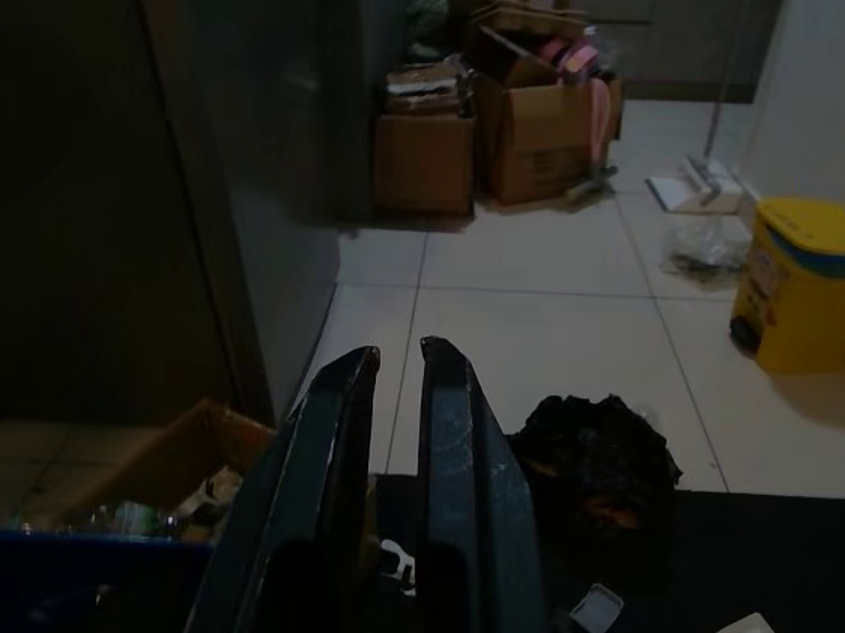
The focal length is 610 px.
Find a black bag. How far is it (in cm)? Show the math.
Pixel: (593, 454)
Edges: (527, 418), (665, 543)
Apparent size = sqrt((665 - 527)**2 + (543 - 418)**2) = 186 px
Physical size ~ 27.6 cm
Distance from the camera = focal length * physical size / apparent size = 610 * 27.6 / 186 = 90.5 cm
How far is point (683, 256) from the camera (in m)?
1.548
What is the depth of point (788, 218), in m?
1.192
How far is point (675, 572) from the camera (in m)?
0.870
